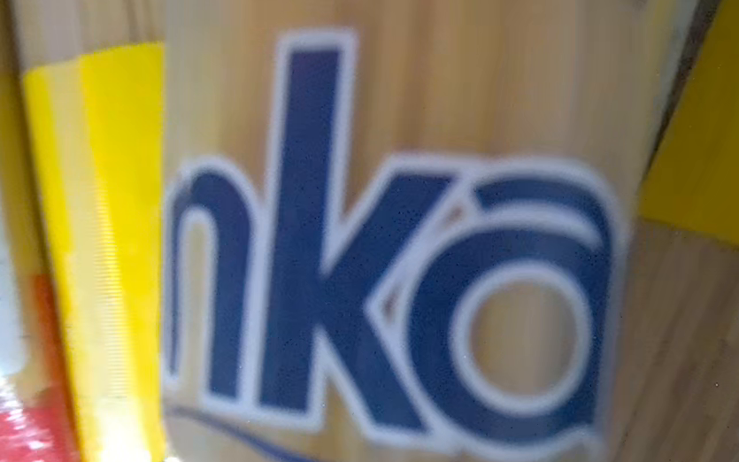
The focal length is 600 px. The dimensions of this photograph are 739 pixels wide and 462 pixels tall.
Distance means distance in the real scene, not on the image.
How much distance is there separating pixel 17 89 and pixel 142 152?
0.04m

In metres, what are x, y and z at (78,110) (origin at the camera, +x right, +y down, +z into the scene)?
(-0.072, -0.027, 0.150)

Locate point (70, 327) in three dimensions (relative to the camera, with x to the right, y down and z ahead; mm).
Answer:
(-79, 25, 153)

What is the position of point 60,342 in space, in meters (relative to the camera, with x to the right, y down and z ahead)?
(-0.083, 0.029, 0.156)

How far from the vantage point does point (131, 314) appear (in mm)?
150

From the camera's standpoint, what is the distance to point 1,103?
0.496ft

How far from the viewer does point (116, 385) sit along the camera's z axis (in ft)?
0.49

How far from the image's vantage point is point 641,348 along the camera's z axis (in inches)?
4.83

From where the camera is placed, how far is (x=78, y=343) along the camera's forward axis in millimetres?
152

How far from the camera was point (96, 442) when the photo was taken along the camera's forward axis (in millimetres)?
153

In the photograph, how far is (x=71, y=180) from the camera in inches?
5.93

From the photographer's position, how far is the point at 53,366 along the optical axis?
0.499 ft

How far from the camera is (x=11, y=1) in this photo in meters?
0.15
